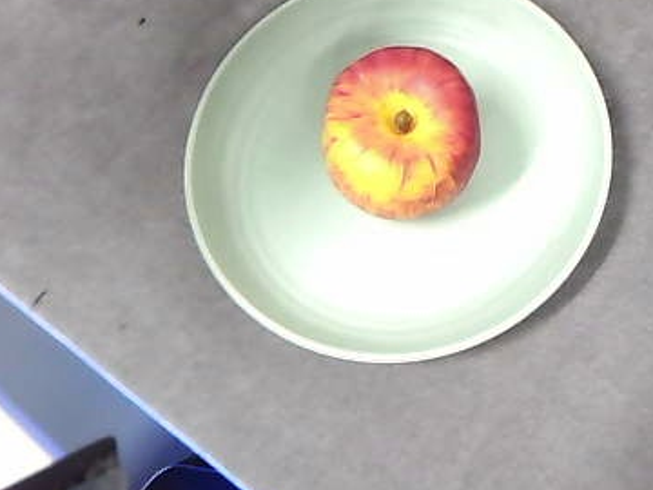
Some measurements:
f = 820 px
Name the wider object in real life: the green plate @ [350, 284] or the apple.
(A) the apple
(B) the green plate
B
Does the green plate @ [350, 284] need to move down or up in the image so that it reaches the apple?
(A) up
(B) down
A
